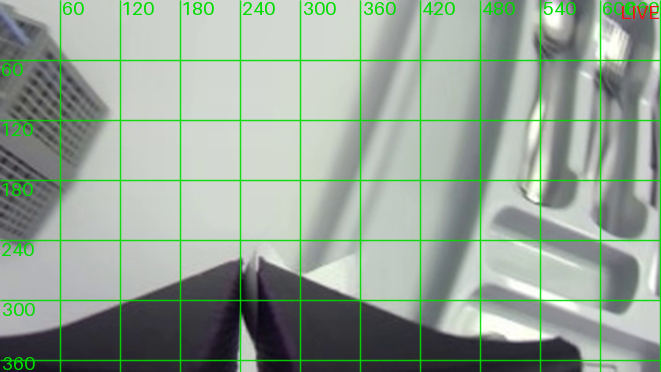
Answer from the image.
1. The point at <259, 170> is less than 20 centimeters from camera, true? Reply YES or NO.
NO.
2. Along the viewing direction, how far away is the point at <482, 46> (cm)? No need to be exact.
38
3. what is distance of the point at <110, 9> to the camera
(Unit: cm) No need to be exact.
41
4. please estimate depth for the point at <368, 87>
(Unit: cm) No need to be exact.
37
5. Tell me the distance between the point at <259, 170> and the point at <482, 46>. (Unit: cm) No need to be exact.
22
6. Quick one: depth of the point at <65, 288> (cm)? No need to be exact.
32
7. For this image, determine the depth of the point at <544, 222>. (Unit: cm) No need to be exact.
29
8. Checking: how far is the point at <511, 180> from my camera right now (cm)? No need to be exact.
30
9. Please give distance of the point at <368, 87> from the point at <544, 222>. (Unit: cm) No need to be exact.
17
